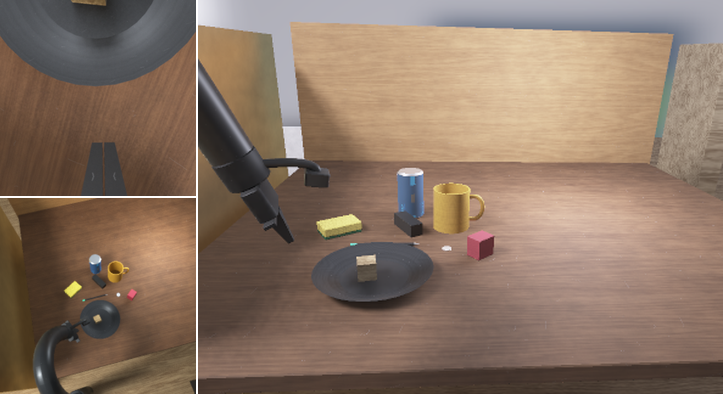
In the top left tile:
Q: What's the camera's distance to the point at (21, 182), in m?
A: Approx. 0.233 m.
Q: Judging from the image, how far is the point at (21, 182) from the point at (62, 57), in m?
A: Approx. 0.168 m.
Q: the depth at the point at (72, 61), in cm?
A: Approx. 18.3 cm.
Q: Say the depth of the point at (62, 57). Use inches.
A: Approx. 7.2 in.
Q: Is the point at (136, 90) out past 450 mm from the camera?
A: No.
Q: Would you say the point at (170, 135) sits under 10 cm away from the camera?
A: No.
